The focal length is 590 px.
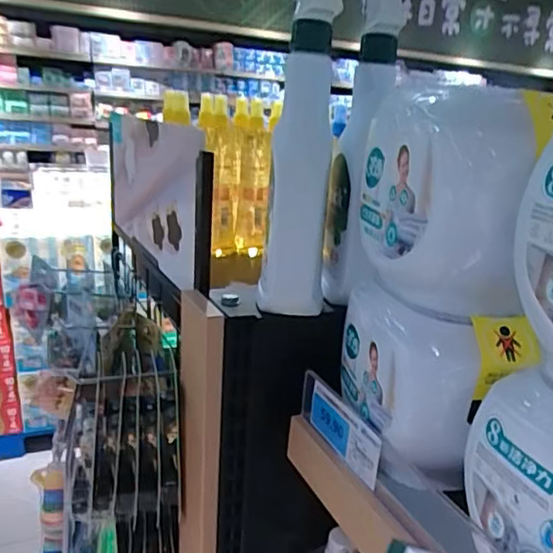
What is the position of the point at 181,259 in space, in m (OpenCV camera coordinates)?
(-0.093, -0.016, 0.586)

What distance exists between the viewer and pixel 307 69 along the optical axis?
16.89 inches

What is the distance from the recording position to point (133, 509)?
53.1 cm

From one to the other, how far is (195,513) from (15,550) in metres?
2.035

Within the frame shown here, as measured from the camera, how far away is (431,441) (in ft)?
1.164

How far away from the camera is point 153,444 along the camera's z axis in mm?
537

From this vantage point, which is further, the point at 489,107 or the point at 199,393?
the point at 199,393

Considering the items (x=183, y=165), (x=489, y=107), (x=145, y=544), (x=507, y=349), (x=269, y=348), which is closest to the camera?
(x=489, y=107)

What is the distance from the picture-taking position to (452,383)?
1.124 ft

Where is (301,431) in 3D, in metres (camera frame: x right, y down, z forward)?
(0.020, 0.126, 0.465)

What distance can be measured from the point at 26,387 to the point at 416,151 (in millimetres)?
2649

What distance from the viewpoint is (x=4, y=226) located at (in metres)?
2.503

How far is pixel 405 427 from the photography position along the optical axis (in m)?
0.365

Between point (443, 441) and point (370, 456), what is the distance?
57mm

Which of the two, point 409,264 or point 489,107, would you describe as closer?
point 489,107

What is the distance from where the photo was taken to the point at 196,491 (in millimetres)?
596

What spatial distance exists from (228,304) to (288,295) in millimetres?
56

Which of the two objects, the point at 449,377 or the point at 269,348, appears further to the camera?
the point at 269,348

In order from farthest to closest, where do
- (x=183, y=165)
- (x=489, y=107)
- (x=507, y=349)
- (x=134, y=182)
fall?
1. (x=134, y=182)
2. (x=183, y=165)
3. (x=507, y=349)
4. (x=489, y=107)

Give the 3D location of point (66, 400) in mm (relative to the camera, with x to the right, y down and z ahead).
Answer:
(-231, 136, 641)

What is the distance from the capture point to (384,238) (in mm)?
380

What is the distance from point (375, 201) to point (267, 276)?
113mm

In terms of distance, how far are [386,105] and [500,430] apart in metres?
0.231
